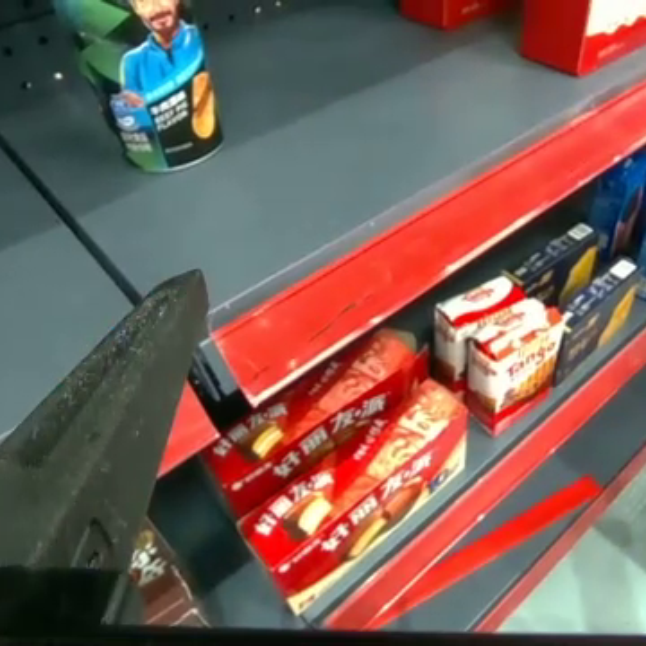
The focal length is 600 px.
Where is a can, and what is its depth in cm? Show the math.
Pixel: (139, 42)
Edge pixels: (97, 93), (203, 50)
Size in pixels = √((203 - 97)² + (93 - 50)²) = 114 px
Real size ≈ 6.0 cm
Depth = focal length · real size / size in pixels = 600 · 6.0 / 114 = 31.6 cm
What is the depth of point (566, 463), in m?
1.076
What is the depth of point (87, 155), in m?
0.364
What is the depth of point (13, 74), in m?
0.412
